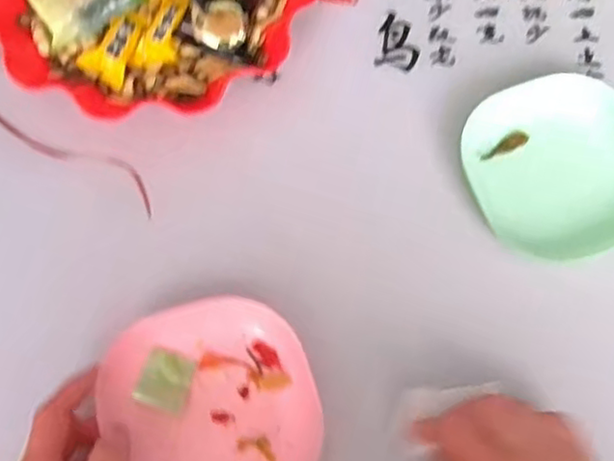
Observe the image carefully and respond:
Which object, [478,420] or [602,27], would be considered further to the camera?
[602,27]

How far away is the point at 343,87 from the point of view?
0.488 meters

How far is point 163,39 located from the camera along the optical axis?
0.463m

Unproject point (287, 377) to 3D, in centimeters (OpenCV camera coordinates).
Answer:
(-1.3, 9.4, 41.7)

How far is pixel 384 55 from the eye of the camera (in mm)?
499

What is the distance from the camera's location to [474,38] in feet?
1.666

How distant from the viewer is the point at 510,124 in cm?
47.8

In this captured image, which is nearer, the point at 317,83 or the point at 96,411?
the point at 96,411

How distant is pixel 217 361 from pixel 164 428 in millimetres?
53

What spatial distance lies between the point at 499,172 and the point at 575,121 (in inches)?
2.51

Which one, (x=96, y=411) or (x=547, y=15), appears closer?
(x=96, y=411)

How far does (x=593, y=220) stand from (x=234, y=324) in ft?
0.822

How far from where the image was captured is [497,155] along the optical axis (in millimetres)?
475

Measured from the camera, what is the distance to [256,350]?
422 mm

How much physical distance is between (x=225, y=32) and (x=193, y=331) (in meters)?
0.204

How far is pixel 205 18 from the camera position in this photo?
0.455m

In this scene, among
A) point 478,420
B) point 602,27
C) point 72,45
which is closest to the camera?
point 478,420

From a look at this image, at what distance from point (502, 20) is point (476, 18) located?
0.020 meters

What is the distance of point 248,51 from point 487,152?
0.602ft

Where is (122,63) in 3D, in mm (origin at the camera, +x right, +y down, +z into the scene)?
(-130, -116, 459)

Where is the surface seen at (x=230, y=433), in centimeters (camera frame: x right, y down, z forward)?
(-4.8, 12.7, 40.4)

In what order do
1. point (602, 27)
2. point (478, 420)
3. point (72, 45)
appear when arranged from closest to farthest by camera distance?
point (478, 420), point (72, 45), point (602, 27)

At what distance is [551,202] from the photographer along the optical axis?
0.460 metres
